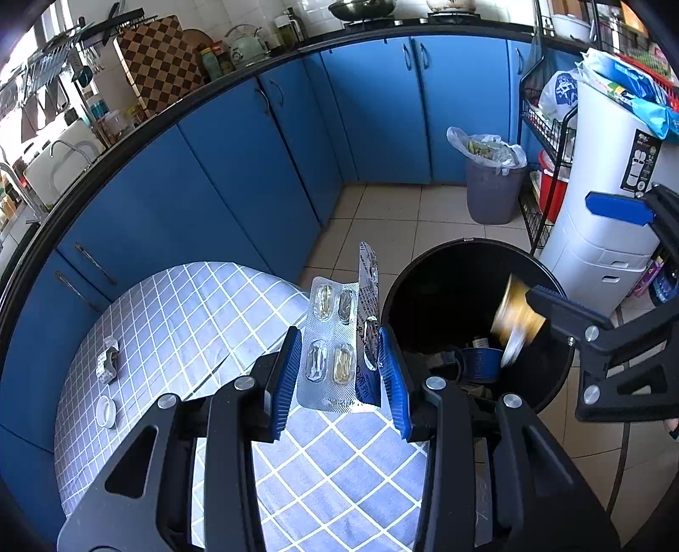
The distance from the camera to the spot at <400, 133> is 101.3 centimeters.
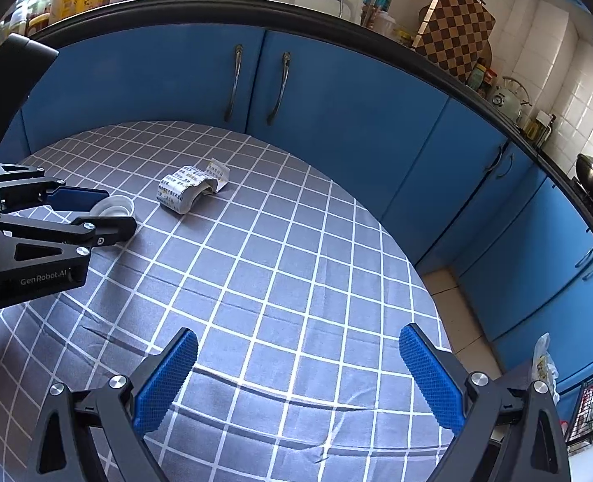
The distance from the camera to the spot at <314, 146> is 41.2 centimeters.
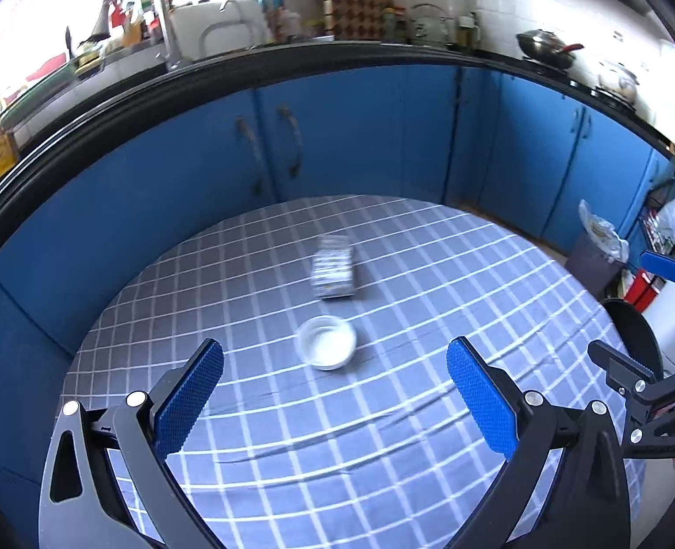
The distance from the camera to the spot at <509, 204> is 111.7 centimeters.
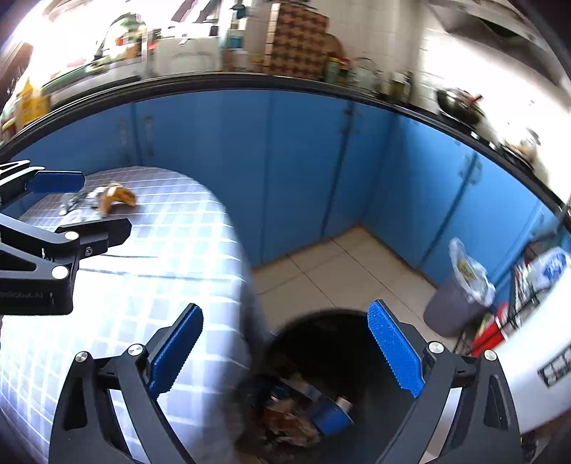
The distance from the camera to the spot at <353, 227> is 133.8 centimeters.
